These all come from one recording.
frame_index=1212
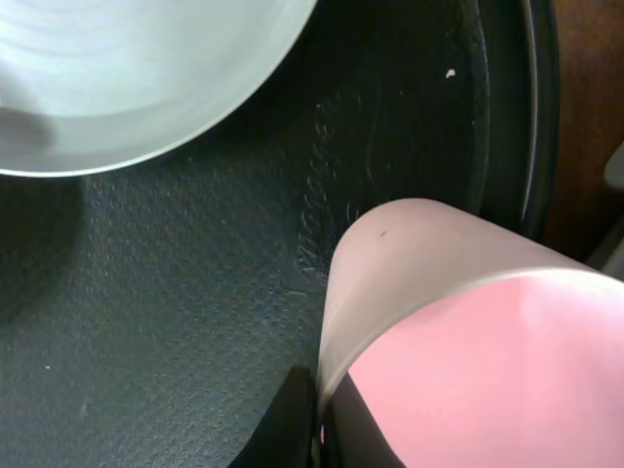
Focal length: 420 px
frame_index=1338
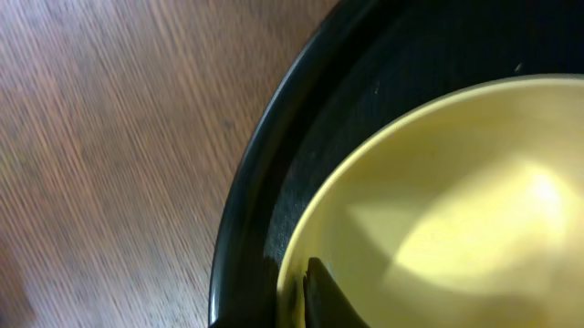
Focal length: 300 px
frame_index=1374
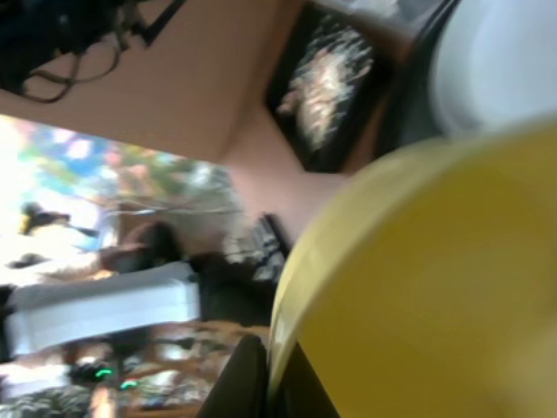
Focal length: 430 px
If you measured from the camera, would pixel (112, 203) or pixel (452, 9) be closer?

pixel (452, 9)

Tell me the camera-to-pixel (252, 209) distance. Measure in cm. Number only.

82.7

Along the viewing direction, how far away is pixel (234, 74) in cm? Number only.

94.8

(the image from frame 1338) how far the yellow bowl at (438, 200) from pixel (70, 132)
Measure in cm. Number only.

15.1

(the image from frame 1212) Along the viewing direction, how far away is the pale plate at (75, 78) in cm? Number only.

14.9

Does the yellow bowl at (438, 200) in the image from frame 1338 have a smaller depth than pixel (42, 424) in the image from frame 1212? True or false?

True.

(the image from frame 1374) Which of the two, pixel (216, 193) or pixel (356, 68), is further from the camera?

pixel (216, 193)

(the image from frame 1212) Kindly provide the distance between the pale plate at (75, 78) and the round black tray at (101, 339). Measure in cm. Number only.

9.7

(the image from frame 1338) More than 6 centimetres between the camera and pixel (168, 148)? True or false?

True.

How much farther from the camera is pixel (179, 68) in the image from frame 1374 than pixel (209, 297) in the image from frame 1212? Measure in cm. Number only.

73.6

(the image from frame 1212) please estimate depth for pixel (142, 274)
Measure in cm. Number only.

16.2

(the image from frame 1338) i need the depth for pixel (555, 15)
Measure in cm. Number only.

10.0

